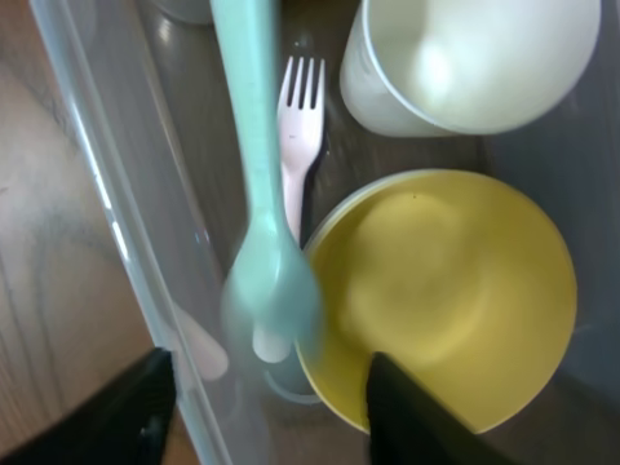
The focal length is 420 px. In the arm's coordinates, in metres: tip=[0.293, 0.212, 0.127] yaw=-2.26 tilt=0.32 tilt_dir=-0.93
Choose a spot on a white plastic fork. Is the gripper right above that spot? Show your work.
White plastic fork: pixel (299, 114)
Where the gripper would land: (246, 263)
Offset right in the image ≈ 0.027 m
Offset up in the image ≈ 0.081 m
Image right, in the arm's axes = (cos(yaw), sin(yaw)) = (cos(-2.26), sin(-2.26)) = (-0.636, -0.772)
Image up, in the arm's axes = (-sin(yaw), cos(yaw)) = (0.772, -0.636)
Move = offset right · image right + offset up · image up = 0.027 · (-0.636, -0.772) + 0.081 · (0.772, -0.636) = (0.045, -0.072) m
Goal = tip + move = (0.293, 0.212) + (0.045, -0.072) = (0.338, 0.140) m
Distance to move = √(0.045² + (-0.072)²) = 0.085 m
Lined up (within 0.02 m)? 0.085 ≥ 0.02, so no
